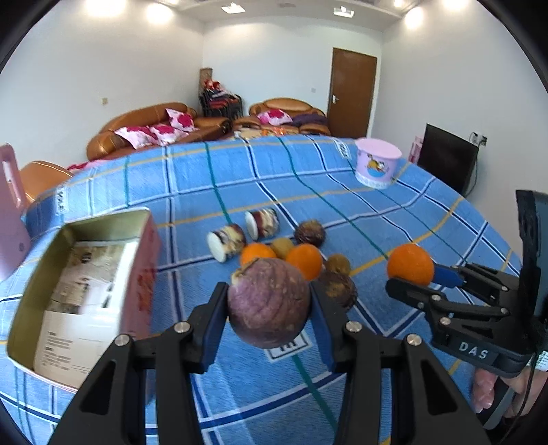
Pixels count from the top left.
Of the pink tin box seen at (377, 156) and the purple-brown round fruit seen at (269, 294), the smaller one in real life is the purple-brown round fruit.
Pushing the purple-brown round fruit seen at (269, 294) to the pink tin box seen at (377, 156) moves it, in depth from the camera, farther
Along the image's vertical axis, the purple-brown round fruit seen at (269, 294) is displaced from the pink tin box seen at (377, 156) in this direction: down.
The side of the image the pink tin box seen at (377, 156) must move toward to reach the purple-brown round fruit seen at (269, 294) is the left.
